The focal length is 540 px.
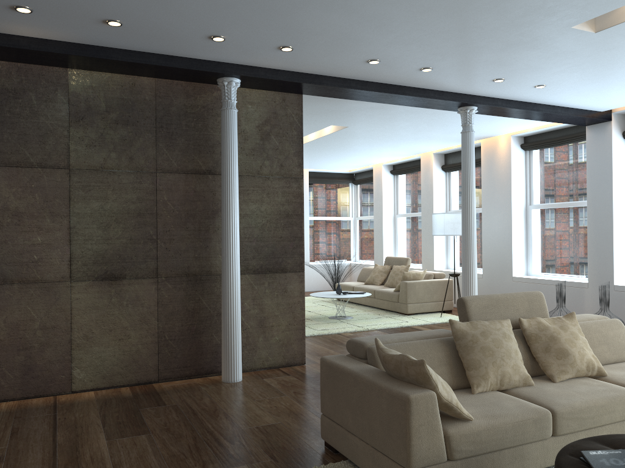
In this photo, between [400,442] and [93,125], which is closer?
[400,442]

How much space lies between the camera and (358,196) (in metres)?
14.1

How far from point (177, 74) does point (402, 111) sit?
3205mm

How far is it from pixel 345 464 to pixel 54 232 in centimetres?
323

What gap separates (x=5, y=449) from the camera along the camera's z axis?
356 cm

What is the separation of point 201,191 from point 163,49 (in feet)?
4.48

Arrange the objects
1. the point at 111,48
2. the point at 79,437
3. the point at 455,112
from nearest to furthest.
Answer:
the point at 79,437, the point at 111,48, the point at 455,112

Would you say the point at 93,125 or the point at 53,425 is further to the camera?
the point at 93,125

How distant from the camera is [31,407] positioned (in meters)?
4.44

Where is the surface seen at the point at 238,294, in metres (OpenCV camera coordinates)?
(-0.71, 0.58, 5.18)

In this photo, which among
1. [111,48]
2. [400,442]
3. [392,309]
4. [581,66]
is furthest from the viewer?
[392,309]

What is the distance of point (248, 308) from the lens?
18.1 feet

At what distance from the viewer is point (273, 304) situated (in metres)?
5.64

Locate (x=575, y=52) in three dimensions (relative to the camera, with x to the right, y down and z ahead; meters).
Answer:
(2.35, -1.62, 4.83)

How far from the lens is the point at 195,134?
5.31m

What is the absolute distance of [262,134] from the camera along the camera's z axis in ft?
18.4

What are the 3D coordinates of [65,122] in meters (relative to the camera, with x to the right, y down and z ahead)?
(-2.19, -1.00, 4.81)

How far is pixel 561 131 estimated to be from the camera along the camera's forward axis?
8368 mm

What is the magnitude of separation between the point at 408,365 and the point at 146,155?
3.40 metres

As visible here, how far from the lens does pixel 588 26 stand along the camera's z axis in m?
4.33

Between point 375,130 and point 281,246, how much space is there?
11.1ft

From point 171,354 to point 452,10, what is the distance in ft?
12.7

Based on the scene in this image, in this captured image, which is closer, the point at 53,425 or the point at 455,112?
the point at 53,425
